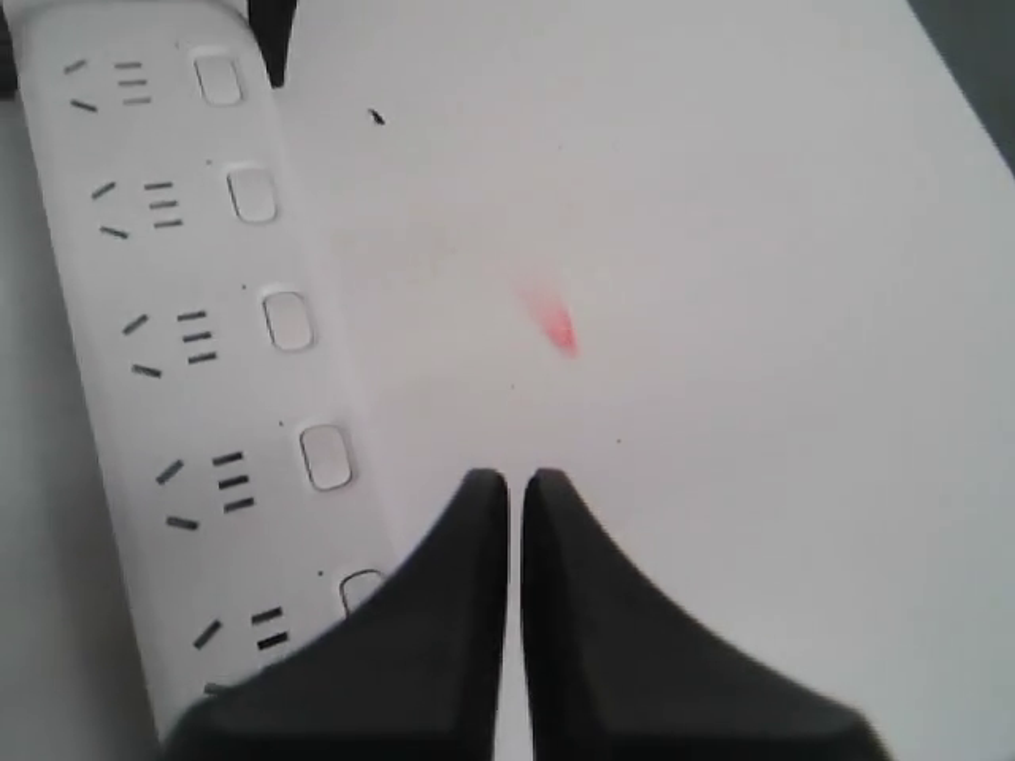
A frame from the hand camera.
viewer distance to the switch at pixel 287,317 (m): 0.230
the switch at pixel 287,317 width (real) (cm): 1.3
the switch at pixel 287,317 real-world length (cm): 1.8
